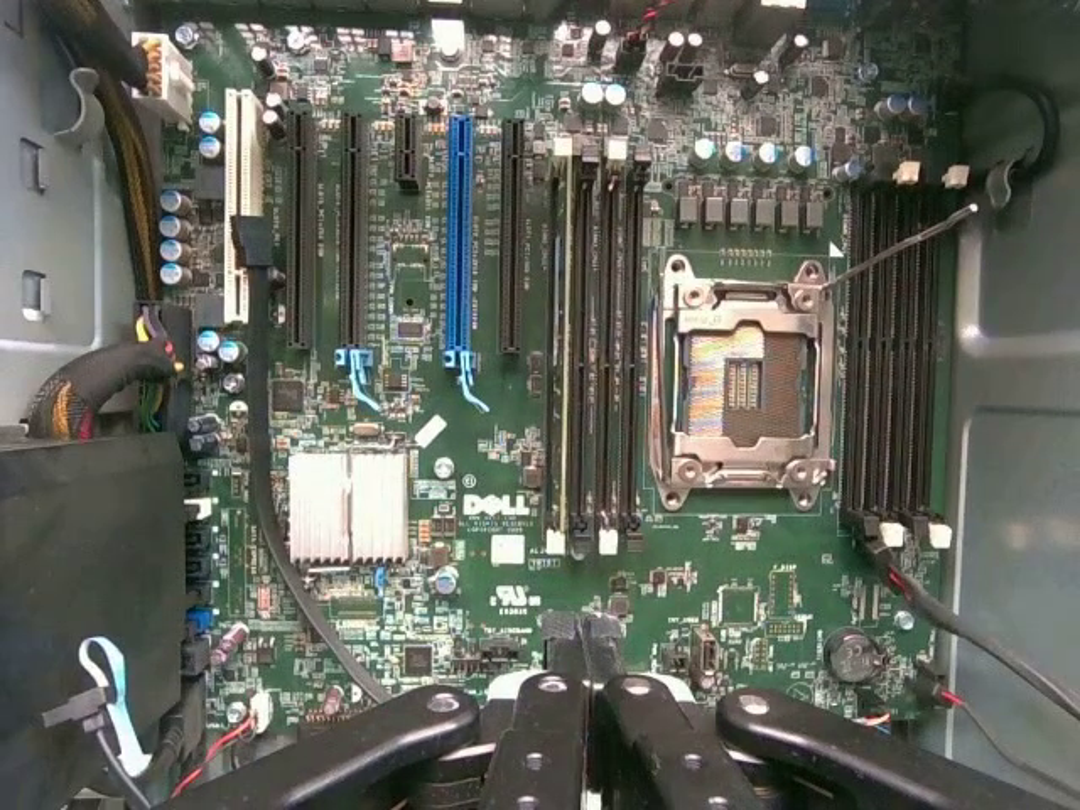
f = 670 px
Question: Is the width of the heatsink at (346, 496) above 4 inches?
Answer: No.

Question: How far is the CPU socket at (739, 350) away from the motherboard at (579, 387)?
Answer: Roughly 2.6 inches.

